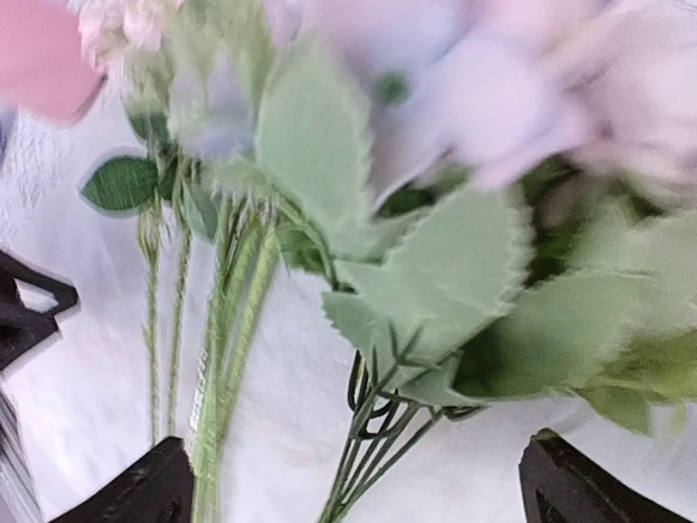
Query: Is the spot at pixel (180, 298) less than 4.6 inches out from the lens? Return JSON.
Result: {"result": false}
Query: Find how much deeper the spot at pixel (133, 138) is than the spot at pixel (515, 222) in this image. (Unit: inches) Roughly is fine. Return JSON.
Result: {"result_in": 9}
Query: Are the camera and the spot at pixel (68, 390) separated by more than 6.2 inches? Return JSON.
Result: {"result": true}
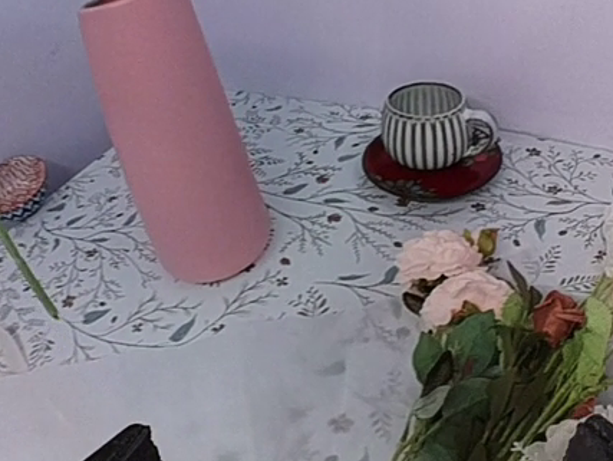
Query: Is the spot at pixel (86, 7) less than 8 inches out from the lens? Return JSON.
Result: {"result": false}
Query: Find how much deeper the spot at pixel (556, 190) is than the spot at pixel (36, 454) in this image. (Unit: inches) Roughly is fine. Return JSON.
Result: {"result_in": 5}
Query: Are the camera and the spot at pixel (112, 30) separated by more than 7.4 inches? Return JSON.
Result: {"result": true}
